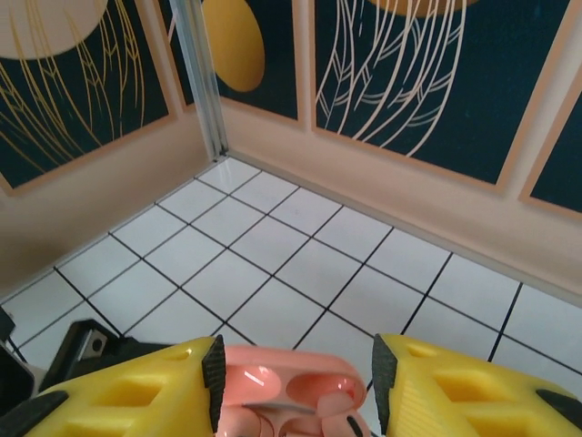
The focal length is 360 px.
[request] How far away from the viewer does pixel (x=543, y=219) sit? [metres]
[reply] 0.478 m.
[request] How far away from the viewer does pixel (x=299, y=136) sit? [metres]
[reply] 0.688 m.
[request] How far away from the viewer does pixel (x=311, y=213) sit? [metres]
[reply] 0.646 m.
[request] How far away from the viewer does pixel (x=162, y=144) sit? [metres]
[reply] 0.751 m.
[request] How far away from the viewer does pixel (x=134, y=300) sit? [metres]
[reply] 0.528 m.
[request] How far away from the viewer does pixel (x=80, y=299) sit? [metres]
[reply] 0.537 m.
